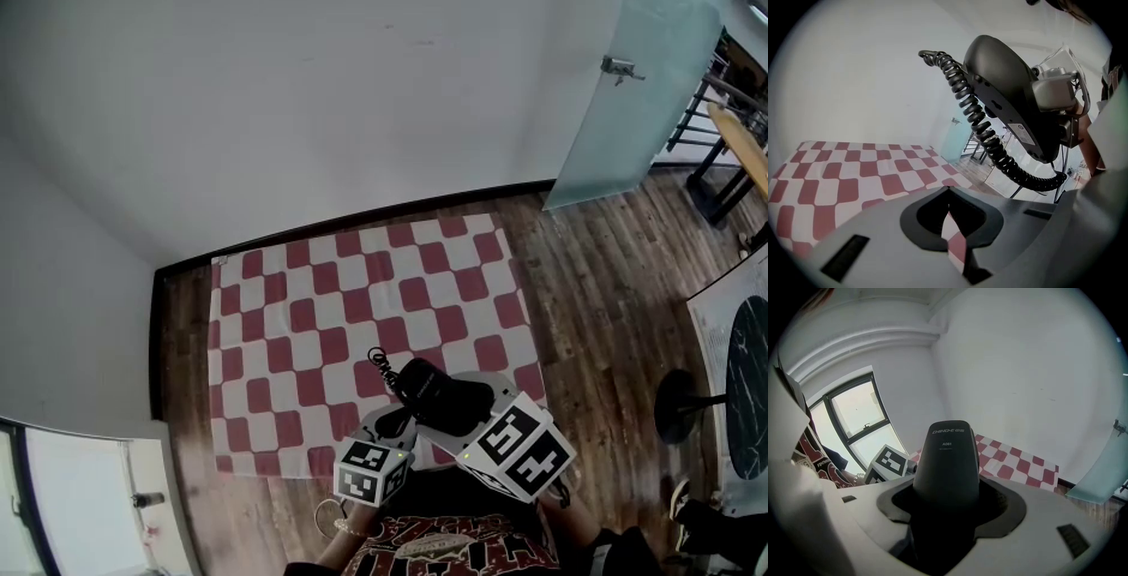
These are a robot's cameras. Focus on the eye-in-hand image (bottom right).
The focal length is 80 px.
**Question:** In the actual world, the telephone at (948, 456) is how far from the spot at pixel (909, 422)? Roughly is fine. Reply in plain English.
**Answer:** The real-world distance between the telephone at (948, 456) and the spot at pixel (909, 422) is approximately 1.4 m.

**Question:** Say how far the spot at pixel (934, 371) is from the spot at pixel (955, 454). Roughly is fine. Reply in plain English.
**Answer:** Measured in 3D, the distance from the spot at pixel (934, 371) to the spot at pixel (955, 454) is 1.8 m.

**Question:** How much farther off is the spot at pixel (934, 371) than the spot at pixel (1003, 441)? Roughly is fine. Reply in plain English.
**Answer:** The depth offset of the spot at pixel (934, 371) relative to the spot at pixel (1003, 441) is 0.3 m.

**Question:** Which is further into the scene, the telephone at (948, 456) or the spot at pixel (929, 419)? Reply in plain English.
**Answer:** Of the telephone at (948, 456) and the spot at pixel (929, 419), the more remote from the camera is the spot at pixel (929, 419).

